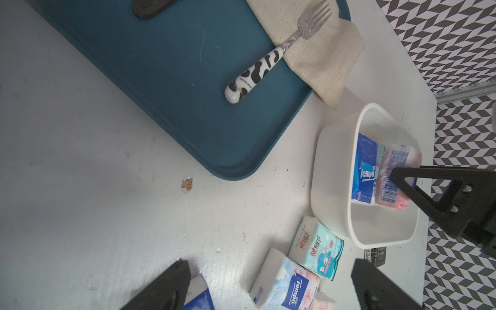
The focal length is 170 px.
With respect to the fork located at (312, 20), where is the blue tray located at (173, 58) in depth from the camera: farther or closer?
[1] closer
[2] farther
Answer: [1] closer
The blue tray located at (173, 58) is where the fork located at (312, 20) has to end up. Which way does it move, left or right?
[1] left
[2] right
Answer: [1] left
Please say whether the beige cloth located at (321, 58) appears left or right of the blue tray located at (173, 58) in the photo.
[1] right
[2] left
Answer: [1] right
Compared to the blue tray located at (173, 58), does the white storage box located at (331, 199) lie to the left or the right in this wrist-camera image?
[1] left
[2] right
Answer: [2] right
